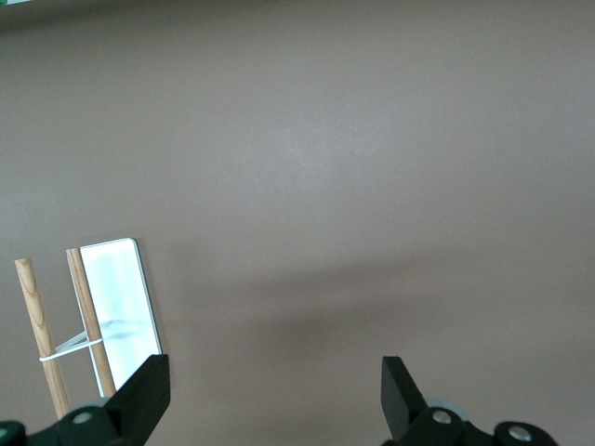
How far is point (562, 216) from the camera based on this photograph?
0.493 metres

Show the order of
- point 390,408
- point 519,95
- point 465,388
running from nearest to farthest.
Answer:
1. point 390,408
2. point 519,95
3. point 465,388

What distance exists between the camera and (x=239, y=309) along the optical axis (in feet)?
1.745

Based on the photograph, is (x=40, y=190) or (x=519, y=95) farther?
(x=40, y=190)

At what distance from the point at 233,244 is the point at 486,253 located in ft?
1.178

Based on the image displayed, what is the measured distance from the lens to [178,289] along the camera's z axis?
0.535 meters

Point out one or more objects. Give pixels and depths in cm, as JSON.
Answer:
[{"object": "bases", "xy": [87, 305], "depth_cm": 44.1}]

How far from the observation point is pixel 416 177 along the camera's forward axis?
1.643 feet

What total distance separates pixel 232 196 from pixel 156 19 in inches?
10.70

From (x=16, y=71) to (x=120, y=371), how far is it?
0.471 m

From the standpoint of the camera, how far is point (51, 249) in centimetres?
54.2

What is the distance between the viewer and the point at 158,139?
0.518m

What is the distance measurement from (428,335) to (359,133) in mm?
306

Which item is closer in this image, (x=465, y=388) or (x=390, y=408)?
(x=390, y=408)

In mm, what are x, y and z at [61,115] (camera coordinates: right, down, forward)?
(-350, -163, 524)

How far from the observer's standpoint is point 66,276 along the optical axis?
545 millimetres

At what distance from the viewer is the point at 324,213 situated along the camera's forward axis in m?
0.513

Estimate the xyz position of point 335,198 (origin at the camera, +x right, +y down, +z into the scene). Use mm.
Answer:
(49, -40, 510)
